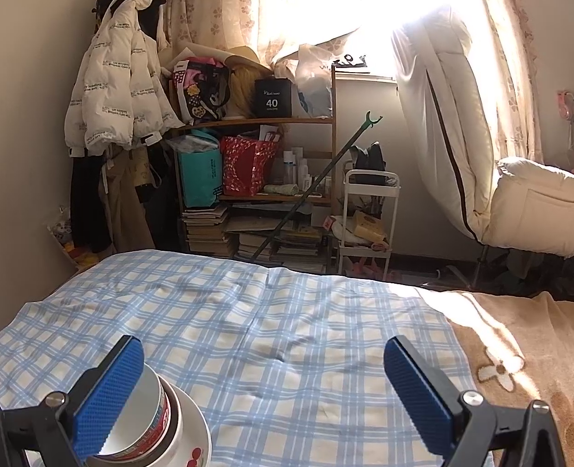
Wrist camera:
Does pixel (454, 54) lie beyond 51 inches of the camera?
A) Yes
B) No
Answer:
B
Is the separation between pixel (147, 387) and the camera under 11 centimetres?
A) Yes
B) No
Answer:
B
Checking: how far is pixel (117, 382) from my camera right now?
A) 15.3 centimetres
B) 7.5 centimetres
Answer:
B
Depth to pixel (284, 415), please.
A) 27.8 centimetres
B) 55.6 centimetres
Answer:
A
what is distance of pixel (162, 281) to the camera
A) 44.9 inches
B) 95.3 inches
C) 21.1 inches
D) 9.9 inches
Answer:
C
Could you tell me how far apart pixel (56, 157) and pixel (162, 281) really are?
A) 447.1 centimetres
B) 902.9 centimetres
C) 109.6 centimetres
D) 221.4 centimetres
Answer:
C
